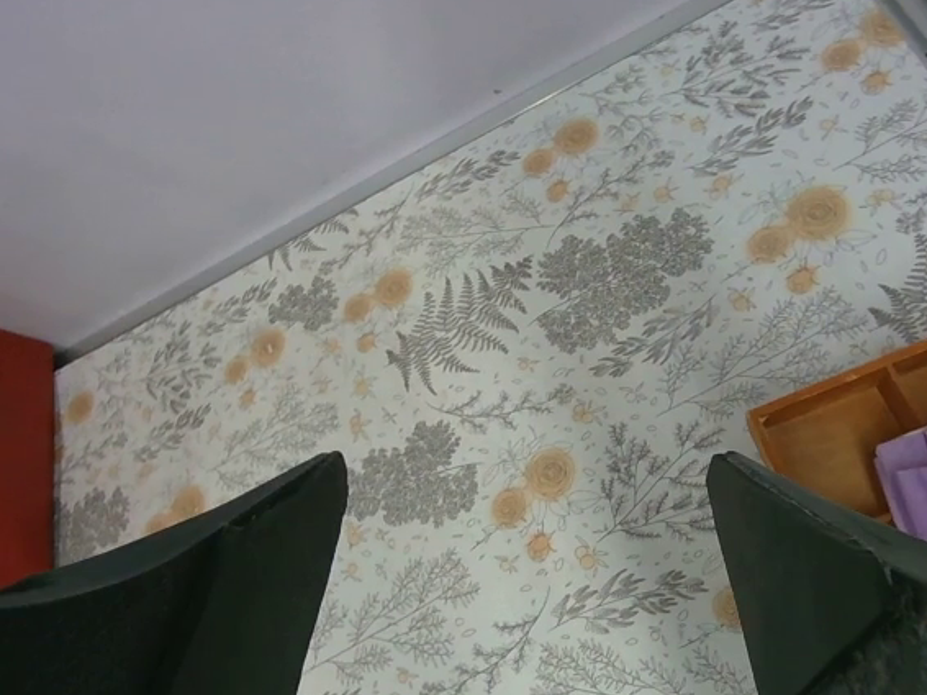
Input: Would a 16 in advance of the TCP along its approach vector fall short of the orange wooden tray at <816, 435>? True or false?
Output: false
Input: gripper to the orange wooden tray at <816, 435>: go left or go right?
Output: The answer is right.
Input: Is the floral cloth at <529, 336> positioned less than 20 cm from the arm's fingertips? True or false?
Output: false
